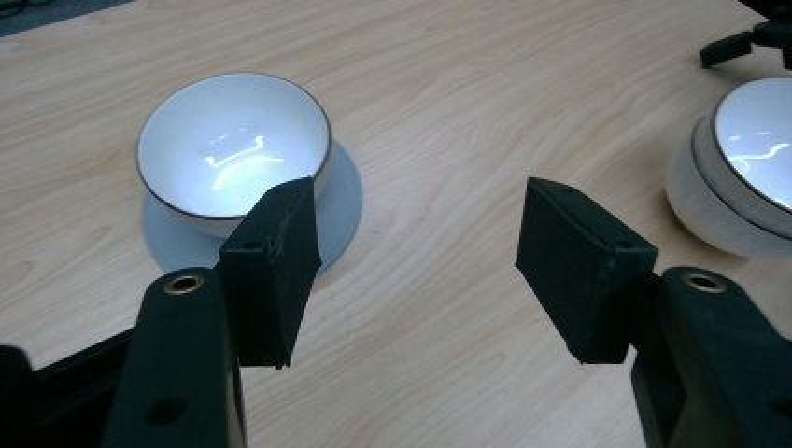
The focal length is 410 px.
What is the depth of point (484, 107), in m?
0.373
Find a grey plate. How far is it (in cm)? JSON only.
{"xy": [182, 247], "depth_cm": 27.9}
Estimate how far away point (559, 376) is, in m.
0.264
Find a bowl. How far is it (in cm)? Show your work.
Location: (234, 135)
Edge pixels: (148, 187), (321, 109)
Size in pixels = sqrt((321 - 148)**2 + (187 - 109)**2) = 190 px
Real size ~ 11.2 cm
Depth = focal length * real size / size in pixels = 410 * 11.2 / 190 = 24.2 cm
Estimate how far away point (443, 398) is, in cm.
25.2
